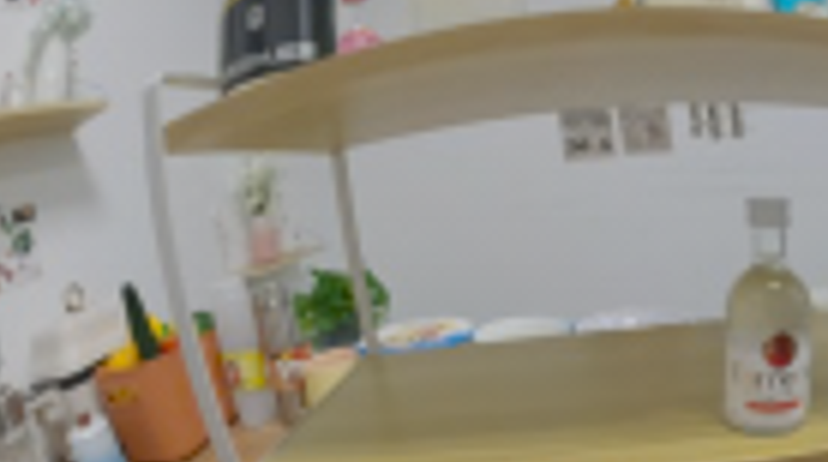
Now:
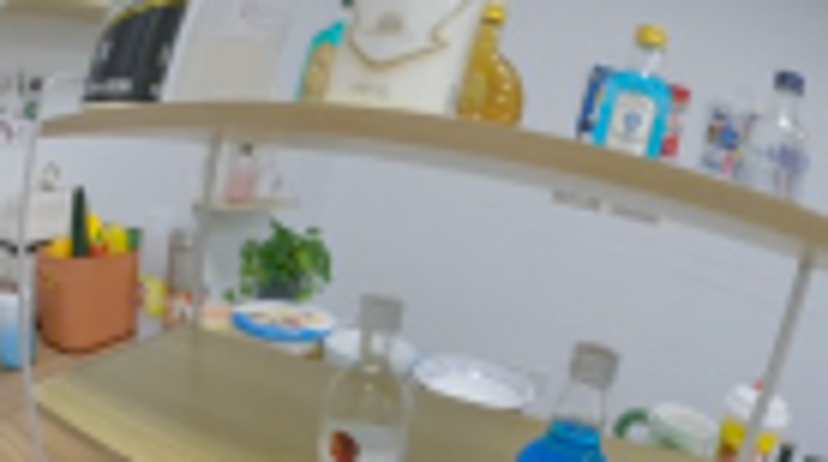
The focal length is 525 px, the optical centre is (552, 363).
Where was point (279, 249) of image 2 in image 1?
[330, 292]
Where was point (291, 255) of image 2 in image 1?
[345, 294]
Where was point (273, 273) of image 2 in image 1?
[333, 317]
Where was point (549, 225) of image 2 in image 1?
[570, 184]
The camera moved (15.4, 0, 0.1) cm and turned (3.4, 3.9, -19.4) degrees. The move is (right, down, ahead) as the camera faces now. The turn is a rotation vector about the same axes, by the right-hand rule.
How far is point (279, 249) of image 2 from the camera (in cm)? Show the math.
Match in image 1: (330, 292)
Lens distortion: too large to triangulate
Estimated depth ≈ 131.7 cm
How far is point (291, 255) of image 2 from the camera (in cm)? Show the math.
Match in image 1: (345, 294)
Lens distortion: too large to triangulate
Estimated depth ≈ 132.6 cm
